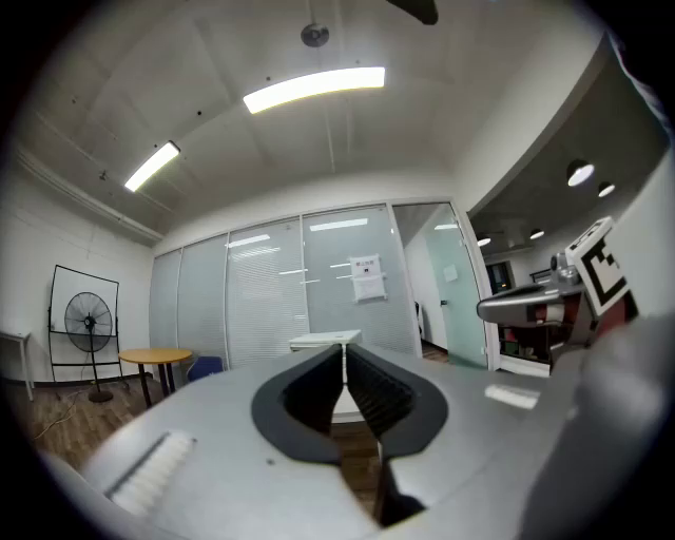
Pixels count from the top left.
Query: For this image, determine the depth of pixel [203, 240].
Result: 79.2 in
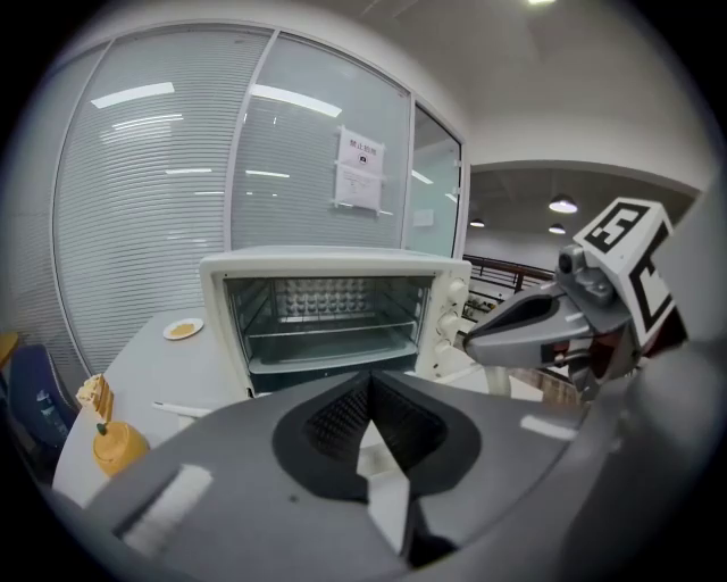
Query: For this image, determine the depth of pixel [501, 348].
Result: 4.1 in
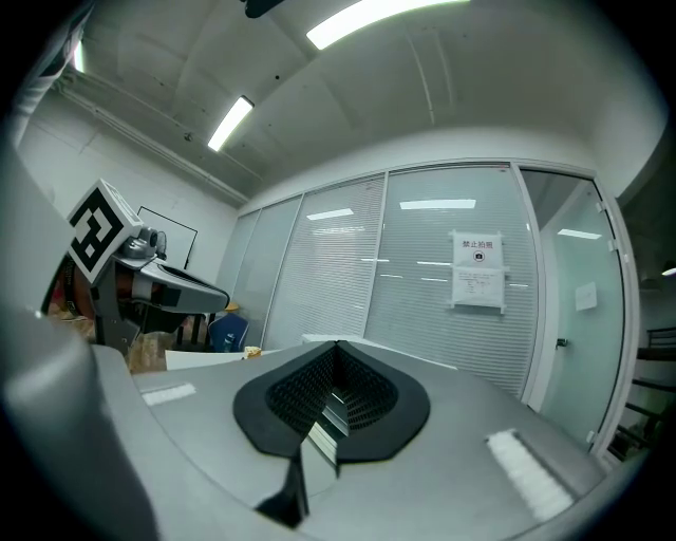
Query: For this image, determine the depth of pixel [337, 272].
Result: 50.8 in
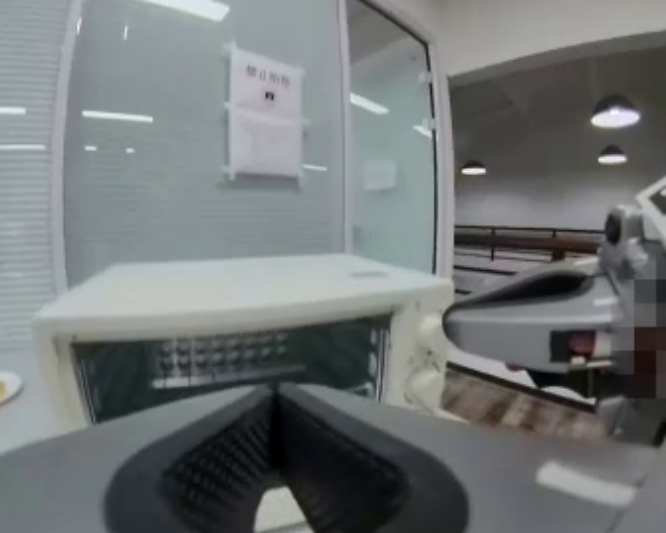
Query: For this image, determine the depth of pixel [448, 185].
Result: 74.9 in
